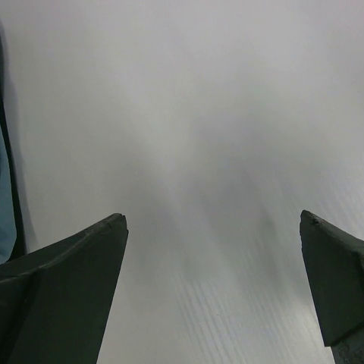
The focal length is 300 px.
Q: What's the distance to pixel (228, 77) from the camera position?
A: 0.200 m.
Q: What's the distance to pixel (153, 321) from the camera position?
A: 0.198 m.
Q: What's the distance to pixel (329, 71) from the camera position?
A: 0.180 m.
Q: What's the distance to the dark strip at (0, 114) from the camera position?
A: 0.255 m.
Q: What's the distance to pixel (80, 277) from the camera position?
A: 0.102 m.
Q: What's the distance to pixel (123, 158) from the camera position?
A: 0.218 m.
